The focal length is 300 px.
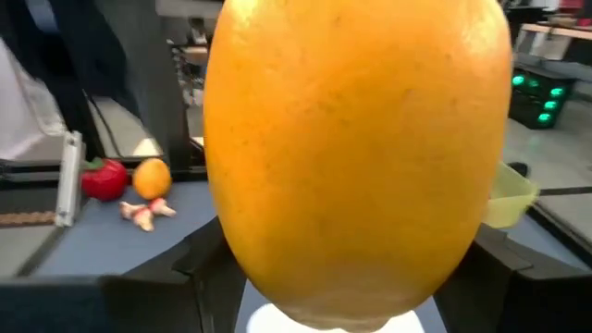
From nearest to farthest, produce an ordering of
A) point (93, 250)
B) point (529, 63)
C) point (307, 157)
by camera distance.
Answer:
point (307, 157)
point (93, 250)
point (529, 63)

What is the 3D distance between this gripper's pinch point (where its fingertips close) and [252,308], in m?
0.280

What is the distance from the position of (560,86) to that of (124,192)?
3707 millimetres

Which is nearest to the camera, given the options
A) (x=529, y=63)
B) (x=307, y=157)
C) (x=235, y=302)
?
(x=307, y=157)

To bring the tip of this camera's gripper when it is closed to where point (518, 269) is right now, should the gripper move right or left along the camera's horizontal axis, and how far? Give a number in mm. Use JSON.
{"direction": "right", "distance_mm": 33}

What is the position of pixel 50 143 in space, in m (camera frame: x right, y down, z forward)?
(-1.817, -0.165, 2.189)

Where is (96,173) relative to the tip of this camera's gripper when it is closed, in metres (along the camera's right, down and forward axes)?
(-0.337, -0.007, 0.377)

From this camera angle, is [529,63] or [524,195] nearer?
[524,195]

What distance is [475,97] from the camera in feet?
0.182

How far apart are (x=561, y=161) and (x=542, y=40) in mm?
1673

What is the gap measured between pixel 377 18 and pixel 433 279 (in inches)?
2.24

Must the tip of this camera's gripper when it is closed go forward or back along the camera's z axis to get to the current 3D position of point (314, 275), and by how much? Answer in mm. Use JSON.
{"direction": "back", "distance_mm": 41}

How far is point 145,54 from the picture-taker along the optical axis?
0.087 metres

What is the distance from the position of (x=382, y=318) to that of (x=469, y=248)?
2.8 cm

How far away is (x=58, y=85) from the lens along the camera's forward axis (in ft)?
0.406

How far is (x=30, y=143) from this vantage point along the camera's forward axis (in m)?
2.172

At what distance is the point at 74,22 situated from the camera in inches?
4.16

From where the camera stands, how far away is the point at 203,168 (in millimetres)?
578

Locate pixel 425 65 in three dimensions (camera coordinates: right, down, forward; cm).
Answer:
(2.3, -1.8, 5.2)

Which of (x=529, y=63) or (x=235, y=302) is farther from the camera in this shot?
(x=529, y=63)

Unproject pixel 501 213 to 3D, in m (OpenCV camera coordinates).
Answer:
(0.307, 0.070, 0.443)

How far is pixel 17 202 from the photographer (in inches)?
19.77

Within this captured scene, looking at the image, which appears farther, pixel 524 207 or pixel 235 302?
pixel 524 207

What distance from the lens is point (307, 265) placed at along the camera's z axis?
67 mm

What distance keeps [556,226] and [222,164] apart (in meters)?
0.564

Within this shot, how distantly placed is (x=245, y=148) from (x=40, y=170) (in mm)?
715

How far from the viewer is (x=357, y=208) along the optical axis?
60 mm
